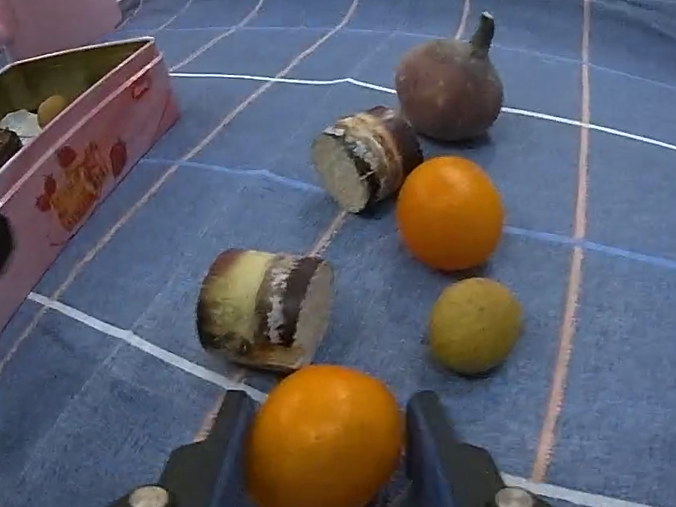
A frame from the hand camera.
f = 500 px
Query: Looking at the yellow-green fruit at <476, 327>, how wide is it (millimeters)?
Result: 26 millimeters or so.
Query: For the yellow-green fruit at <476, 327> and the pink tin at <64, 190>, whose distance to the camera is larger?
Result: That's the pink tin.
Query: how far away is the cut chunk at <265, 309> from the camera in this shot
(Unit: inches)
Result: I'd say 4.8 inches.
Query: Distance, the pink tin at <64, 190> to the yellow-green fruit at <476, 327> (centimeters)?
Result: ~17.6 centimeters
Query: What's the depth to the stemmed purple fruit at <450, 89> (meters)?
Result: Looks like 0.189 meters.
